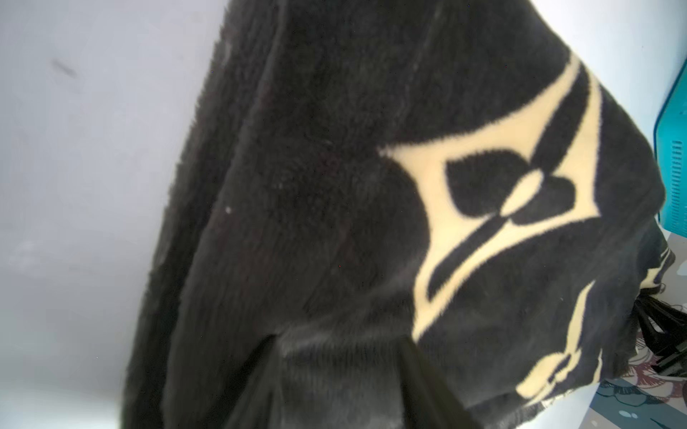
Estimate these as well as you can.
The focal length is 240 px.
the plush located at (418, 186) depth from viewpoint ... 0.105 m
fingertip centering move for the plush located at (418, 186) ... 0.034 m to the right, then 0.049 m up
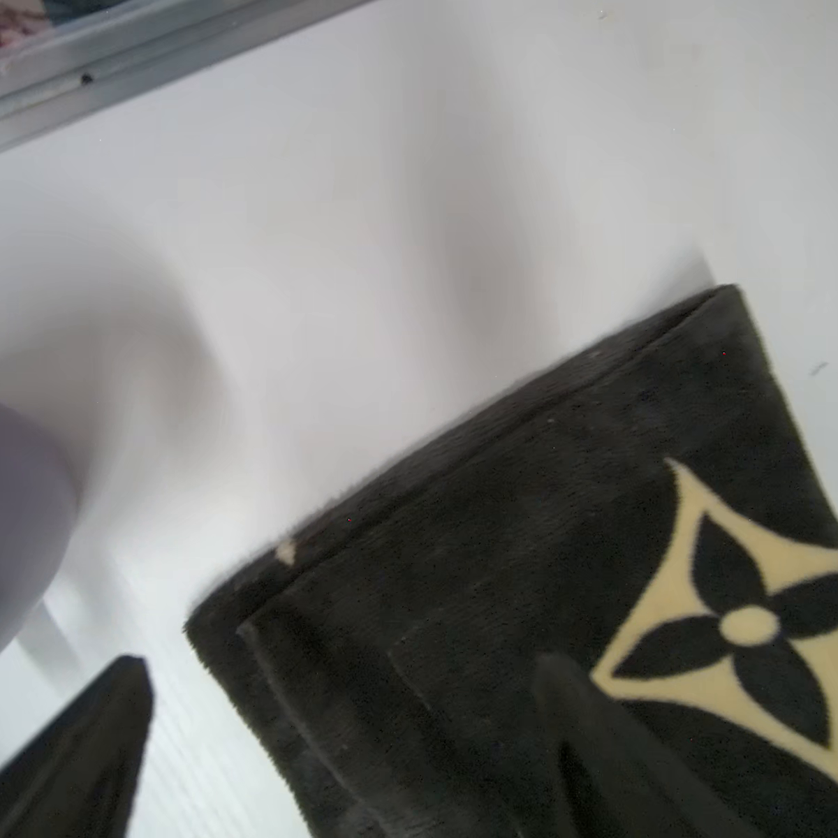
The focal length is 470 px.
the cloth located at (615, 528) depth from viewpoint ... 0.213 m
